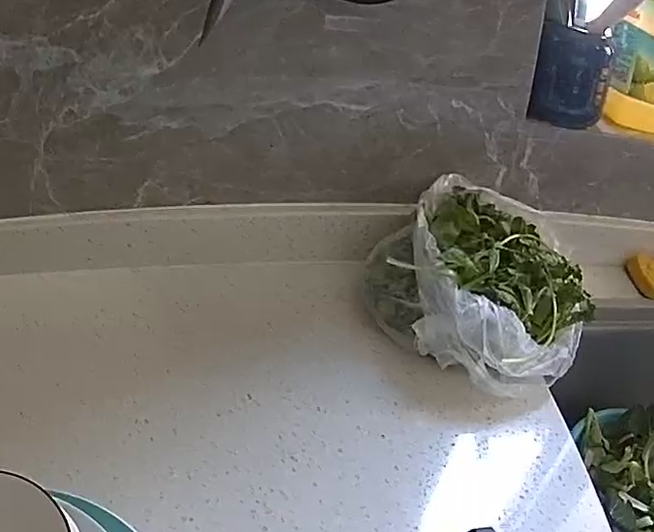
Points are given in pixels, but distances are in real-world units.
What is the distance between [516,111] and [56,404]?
0.492 meters

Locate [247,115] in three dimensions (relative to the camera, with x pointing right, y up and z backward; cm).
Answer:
(-6.6, 13.4, -50.9)

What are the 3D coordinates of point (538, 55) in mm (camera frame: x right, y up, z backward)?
(209, 205, -523)

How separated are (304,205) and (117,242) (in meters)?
0.183

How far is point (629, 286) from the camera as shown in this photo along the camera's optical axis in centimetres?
64.1

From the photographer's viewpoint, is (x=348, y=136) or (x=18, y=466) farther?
(x=348, y=136)

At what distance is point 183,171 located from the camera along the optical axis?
0.528 metres

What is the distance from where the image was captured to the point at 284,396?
1.468 ft

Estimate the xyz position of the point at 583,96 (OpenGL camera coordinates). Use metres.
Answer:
(0.266, 0.178, -0.550)

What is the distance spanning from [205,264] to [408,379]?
23.1 centimetres

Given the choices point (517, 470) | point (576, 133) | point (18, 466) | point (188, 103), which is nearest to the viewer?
point (18, 466)

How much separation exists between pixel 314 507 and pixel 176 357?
0.579 feet

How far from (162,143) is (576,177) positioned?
43.0 cm

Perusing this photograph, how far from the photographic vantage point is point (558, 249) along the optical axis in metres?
0.544

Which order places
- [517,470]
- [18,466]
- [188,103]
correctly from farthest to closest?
[188,103], [517,470], [18,466]

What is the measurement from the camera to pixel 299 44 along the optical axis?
1.572 ft

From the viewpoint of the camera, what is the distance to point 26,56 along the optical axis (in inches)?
16.97

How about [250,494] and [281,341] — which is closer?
[250,494]

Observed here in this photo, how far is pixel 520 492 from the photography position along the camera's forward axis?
0.397 m

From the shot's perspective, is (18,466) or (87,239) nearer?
(18,466)

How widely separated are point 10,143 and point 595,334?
0.625 metres

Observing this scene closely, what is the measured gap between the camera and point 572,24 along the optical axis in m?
0.517

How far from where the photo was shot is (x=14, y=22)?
0.412m
